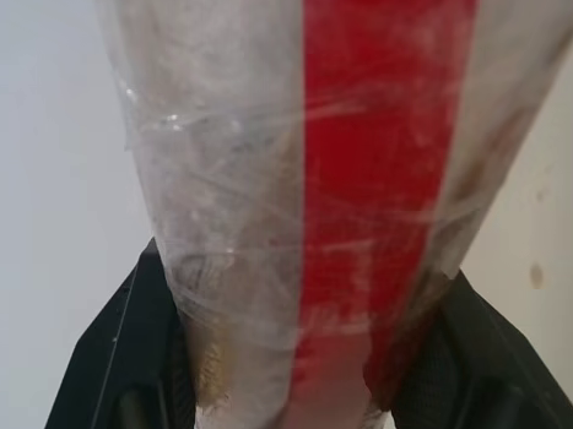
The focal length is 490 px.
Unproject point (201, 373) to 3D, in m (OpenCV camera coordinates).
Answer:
(-0.013, 0.024, 0.072)

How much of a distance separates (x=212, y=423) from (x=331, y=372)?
0.025 m

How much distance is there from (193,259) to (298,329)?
1.6 cm

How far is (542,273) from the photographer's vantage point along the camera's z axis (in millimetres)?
251

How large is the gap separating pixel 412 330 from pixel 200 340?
0.096 feet

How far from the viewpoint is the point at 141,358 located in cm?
6.1

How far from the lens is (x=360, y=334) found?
0.065 meters

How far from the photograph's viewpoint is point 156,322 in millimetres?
64

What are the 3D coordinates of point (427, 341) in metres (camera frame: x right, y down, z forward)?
(0.020, 0.018, 0.070)

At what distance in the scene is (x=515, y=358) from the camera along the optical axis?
6.8 centimetres

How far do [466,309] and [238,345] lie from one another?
3.2 centimetres

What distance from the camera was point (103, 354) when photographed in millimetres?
61

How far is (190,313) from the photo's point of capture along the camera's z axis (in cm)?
6.6

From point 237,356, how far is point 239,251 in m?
0.016

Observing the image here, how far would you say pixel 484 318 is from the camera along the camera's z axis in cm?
7.0

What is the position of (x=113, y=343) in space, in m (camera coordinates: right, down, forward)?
(-0.023, 0.017, 0.062)

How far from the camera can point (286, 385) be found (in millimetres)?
68
